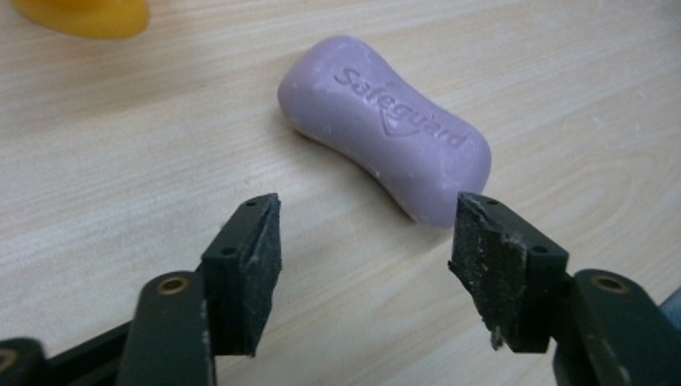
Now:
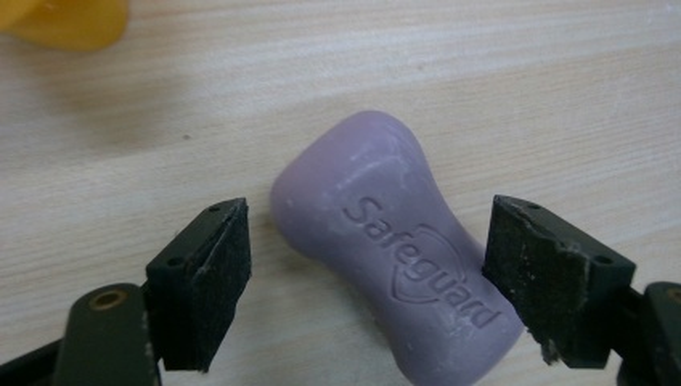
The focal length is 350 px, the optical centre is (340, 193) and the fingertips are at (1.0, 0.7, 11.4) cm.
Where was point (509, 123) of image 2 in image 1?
[432, 55]
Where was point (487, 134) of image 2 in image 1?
[419, 63]
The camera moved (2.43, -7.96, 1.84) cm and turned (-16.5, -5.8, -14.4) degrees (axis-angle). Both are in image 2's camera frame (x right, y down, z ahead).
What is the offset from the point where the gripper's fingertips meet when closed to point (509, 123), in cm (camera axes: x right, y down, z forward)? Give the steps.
In image 1: (432, 55)
Lens distortion: small
With the camera's turn undone = (432, 55) rotated by (16.5, 5.8, 14.4) degrees = (544, -48)
Parallax in y = -48 − 123 = -171 px
Pixels from centre = -48 − 193 = -241 px
Depth = (focal length × move down − pixels from centre × move ahead) / parallax = (350 × (-7.96) − (-241) × 1.84) / (-171) = (-2786 − (-443.44)) / (-171) = -2342.56 / (-171) = 13.7 cm
Right of the camera = (x − centre x) × depth / focal length = (509 − 340) × 13.7 / 350 = 6.6 cm
Down from the camera = (y − centre y) × depth / focal length = (123 − 193) × 13.7 / 350 = -2.7 cm
From the fingertips = (right, down, depth) − fingertips = (6.6, -2.7, 13.7) − (1.0, 0.7, 11.4) = (5.6, -3.4, 2.3) cm
Between the fingers? no
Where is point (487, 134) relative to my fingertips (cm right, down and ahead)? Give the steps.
In image 1: (419, 63)
Lens distortion: small
With the camera's turn undone = (419, 63) rotated by (16.5, 5.8, 14.4) degrees = (524, -40)
Parallax in y = -40 − 134 = -174 px
Pixels from centre = -40 − 193 = -233 px
Depth = (focal length × move down − pixels from centre × move ahead) / parallax = (350 × (-7.96) − (-233) × 1.84) / (-174) = (-2786 − (-428.72)) / (-174) = -2357.28 / (-174) = 13.5 cm
Right of the camera = (x − centre x) × depth / focal length = (487 − 340) × 13.5 / 350 = 5.7 cm
Down from the camera = (y − centre y) × depth / focal length = (134 − 193) × 13.5 / 350 = -2.3 cm
From the fingertips = (right, down, depth) − fingertips = (5.7, -2.3, 13.5) − (1.0, 0.7, 11.4) = (4.7, -3.0, 2.1) cm
Between the fingers? no
